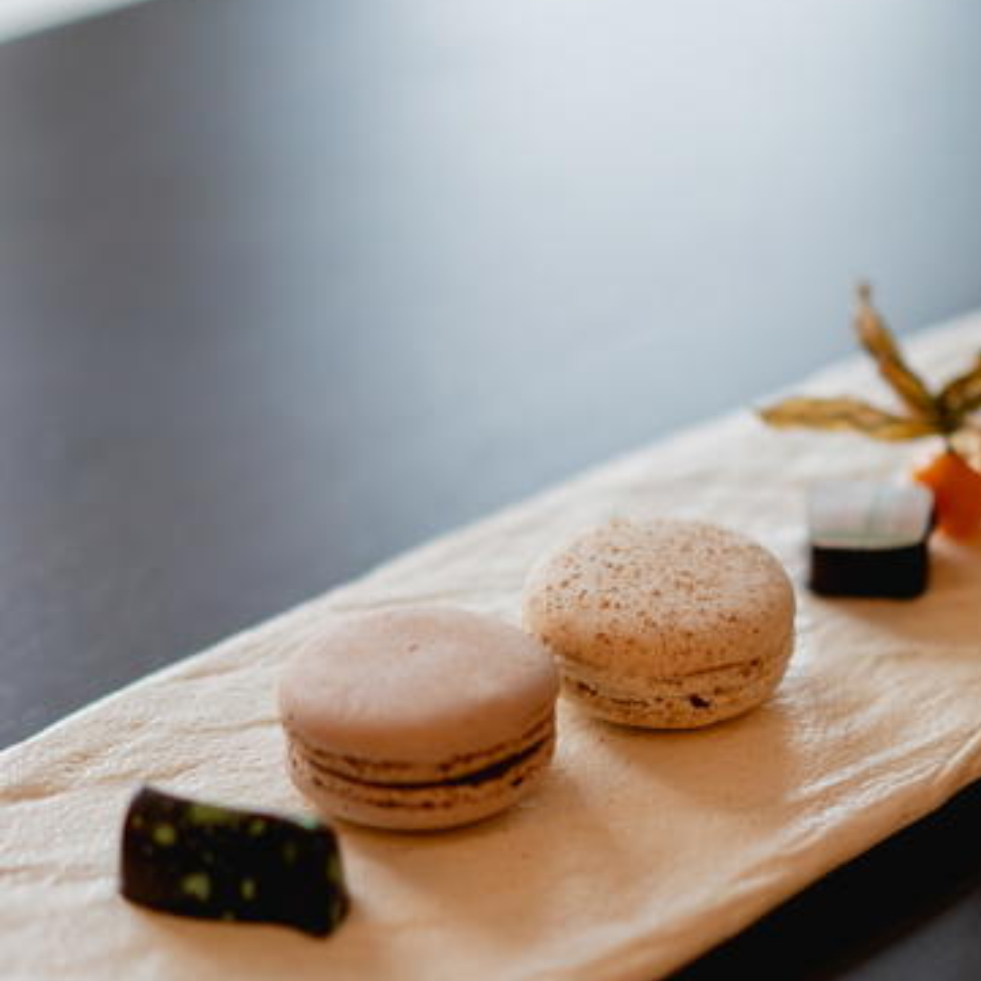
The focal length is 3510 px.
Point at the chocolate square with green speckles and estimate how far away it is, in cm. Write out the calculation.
Location: (232, 862)
Endpoints: (123, 841), (346, 892)
Apparent span = sqrt((346 - 123)**2 + (892 - 841)**2) = 229 px
Real span ~ 3.3 cm
Depth = focal length * real span / apparent span = 3510 * 3.3 / 229 = 50.6 cm
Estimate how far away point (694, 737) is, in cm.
55.2
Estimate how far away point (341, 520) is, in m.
0.631
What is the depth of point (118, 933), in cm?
50.8
